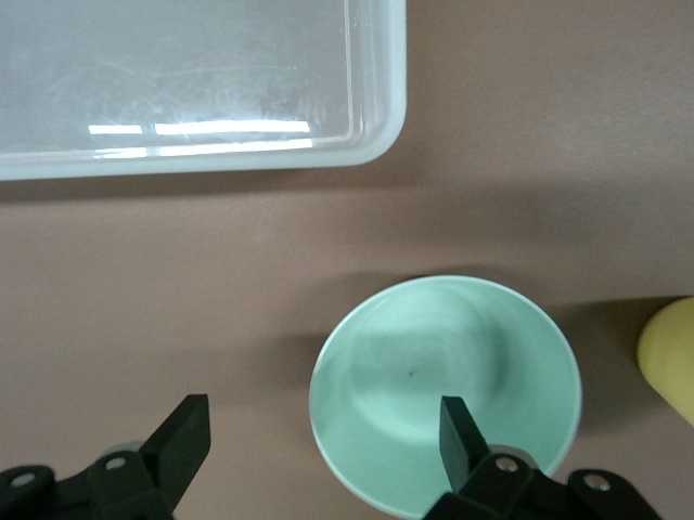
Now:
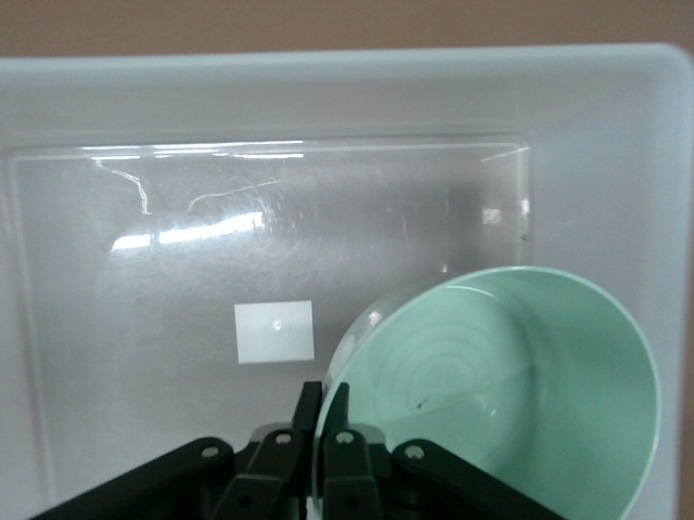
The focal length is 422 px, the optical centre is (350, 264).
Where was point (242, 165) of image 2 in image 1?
out of view
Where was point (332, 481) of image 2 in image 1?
on the gripper
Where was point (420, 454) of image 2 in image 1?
on the gripper
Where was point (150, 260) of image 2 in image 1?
out of view
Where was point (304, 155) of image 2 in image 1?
out of view
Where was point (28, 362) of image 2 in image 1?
out of view
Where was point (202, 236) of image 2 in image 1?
out of view
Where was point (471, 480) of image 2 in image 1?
on the gripper
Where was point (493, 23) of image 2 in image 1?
out of view
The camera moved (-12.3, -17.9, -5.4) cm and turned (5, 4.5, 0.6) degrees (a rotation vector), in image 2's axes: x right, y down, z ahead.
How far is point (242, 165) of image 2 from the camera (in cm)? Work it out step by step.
In image 1: out of view, so can't triangulate
Depth by eye ≈ 23.9 cm
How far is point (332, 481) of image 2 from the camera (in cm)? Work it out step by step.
In image 1: it moves with the camera, so can't triangulate
Depth by eye ≈ 9.2 cm
